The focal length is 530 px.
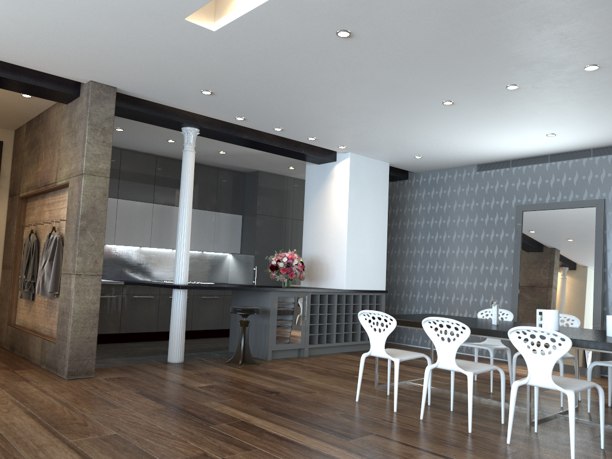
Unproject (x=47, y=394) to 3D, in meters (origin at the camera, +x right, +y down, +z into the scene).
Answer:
(-2.21, 1.41, 4.53)

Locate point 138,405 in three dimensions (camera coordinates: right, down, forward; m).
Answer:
(-1.36, 1.43, 4.31)

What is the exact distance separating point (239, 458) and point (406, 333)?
6344mm

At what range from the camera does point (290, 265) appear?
7.37 m

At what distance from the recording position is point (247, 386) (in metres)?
5.22

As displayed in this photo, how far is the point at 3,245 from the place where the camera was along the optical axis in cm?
742

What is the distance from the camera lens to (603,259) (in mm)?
6925

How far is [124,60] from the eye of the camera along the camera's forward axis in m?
4.85

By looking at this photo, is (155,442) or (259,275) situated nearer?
(155,442)

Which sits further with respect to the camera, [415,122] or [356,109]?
[415,122]

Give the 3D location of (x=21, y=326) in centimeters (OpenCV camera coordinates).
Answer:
(-362, 123, 674)

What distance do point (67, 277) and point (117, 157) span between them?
340 cm

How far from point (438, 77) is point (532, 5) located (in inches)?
54.3

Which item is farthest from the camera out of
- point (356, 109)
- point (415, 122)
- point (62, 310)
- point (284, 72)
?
point (415, 122)

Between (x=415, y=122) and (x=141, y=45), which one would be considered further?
(x=415, y=122)

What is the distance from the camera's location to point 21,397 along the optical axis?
14.5 ft

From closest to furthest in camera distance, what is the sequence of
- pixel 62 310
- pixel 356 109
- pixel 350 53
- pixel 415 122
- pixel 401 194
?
pixel 350 53 < pixel 62 310 < pixel 356 109 < pixel 415 122 < pixel 401 194

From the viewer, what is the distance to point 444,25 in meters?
3.92

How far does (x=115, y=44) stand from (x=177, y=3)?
1033 millimetres

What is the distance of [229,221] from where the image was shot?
9679 mm

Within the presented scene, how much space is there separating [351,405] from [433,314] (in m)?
1.89

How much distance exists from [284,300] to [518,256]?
11.3 feet

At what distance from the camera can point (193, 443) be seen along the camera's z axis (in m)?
3.42
